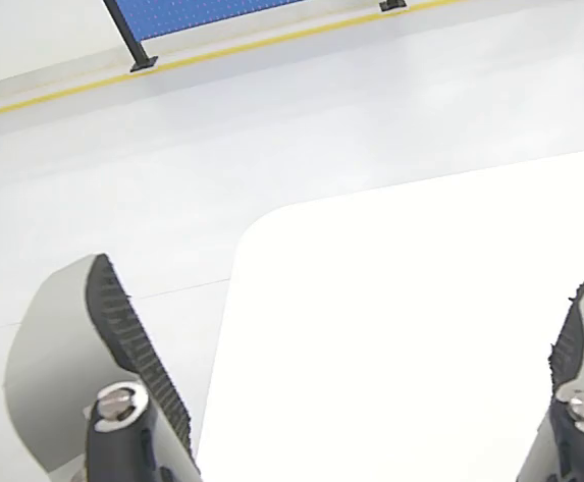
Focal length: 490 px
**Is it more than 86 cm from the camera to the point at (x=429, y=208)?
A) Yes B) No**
B)

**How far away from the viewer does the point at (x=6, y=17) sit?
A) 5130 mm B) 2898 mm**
B)

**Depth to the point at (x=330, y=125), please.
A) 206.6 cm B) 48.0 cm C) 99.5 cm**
A)

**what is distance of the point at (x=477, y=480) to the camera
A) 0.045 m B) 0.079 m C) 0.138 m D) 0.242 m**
D)

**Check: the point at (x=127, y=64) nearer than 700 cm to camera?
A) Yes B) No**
A)

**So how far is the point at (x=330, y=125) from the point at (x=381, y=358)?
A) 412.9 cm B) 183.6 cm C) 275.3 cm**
B)

